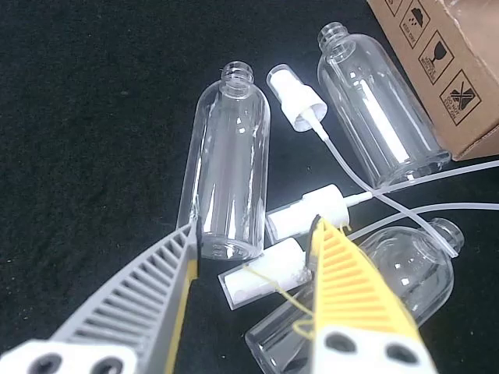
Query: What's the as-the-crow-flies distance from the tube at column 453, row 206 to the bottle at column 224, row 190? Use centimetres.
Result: 13.8
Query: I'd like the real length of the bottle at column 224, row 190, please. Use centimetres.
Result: 11.3
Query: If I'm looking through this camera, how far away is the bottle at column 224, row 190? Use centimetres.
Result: 17.6
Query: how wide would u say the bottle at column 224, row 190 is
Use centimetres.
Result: 4.4
